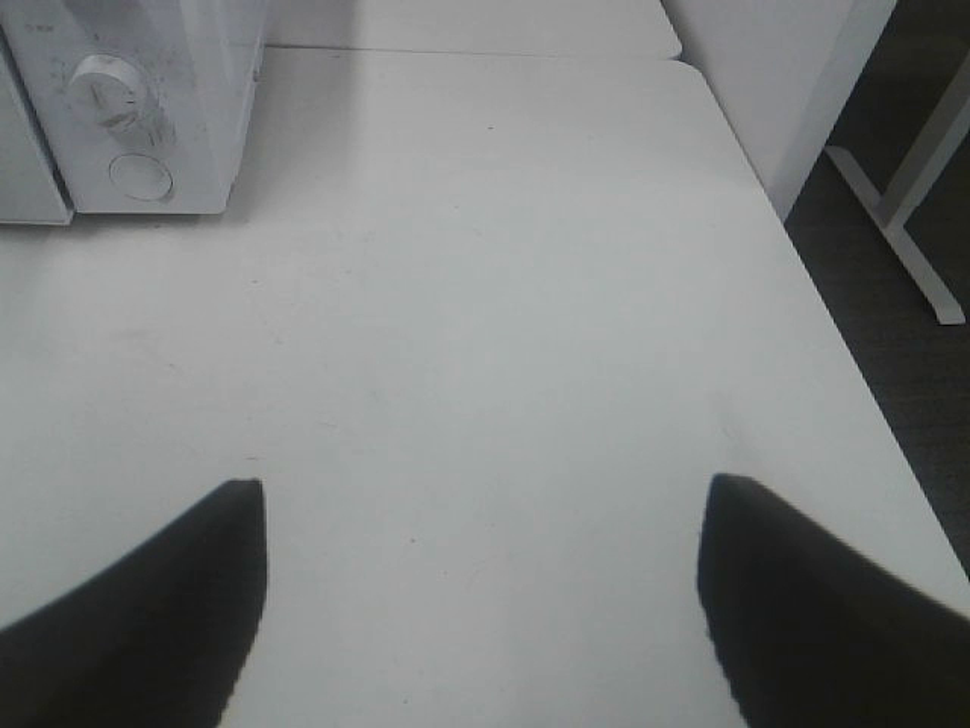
Prompt: In inches, what is the displacement from the camera's optical center to the round button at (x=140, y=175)? Use the axes x forward, y right, z down.
Response: 18.8, -8.5, -3.9

Prompt: How far and in which direction is the round control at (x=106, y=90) from the gripper's fingertips? Give it as x, y, z in inches using camera axes x forward, y right, z down.
Response: 11.6, -8.1, -6.4

